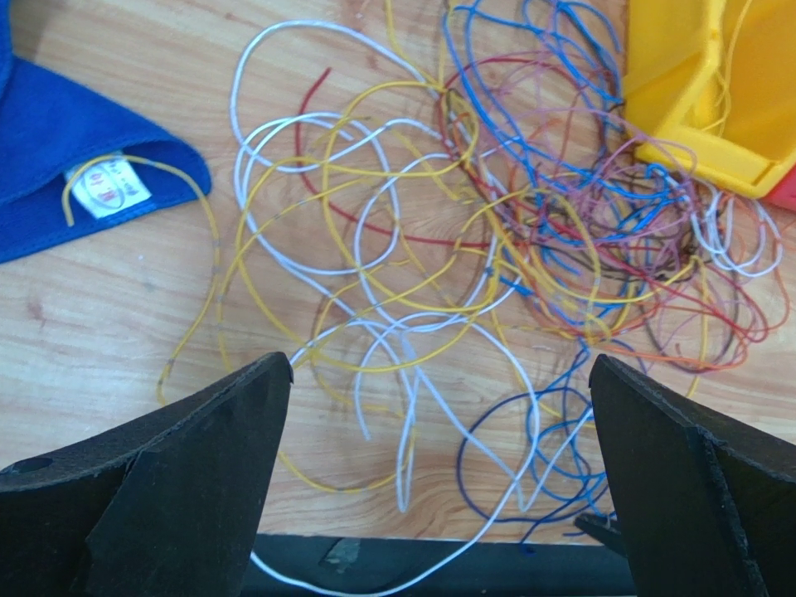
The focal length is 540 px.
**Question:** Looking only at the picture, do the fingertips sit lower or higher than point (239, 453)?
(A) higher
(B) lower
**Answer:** A

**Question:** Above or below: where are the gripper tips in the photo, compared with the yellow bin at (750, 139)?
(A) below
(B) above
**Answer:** A

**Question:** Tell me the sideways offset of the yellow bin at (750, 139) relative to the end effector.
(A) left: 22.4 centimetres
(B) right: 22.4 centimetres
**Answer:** B

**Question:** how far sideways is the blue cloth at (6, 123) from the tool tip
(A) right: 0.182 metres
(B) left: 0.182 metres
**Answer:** B

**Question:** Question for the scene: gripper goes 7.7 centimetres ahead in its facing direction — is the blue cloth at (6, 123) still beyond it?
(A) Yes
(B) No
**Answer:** A

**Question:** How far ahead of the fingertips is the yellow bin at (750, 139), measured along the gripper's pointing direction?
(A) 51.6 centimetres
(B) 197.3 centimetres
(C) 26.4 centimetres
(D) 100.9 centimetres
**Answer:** C

